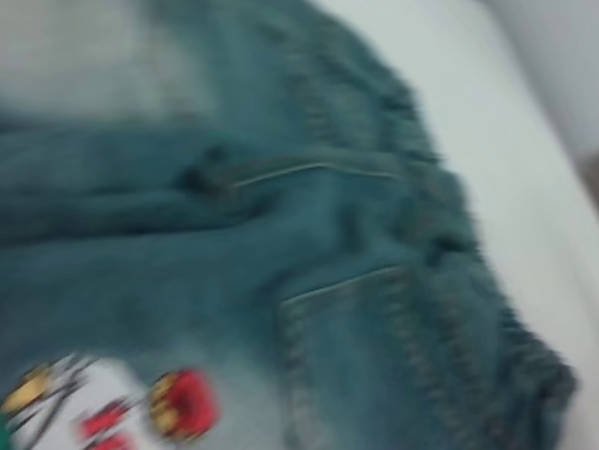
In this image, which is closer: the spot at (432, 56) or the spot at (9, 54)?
the spot at (9, 54)
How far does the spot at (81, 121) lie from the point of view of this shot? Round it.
approx. 14 in
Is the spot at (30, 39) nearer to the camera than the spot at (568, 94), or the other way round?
the spot at (30, 39)
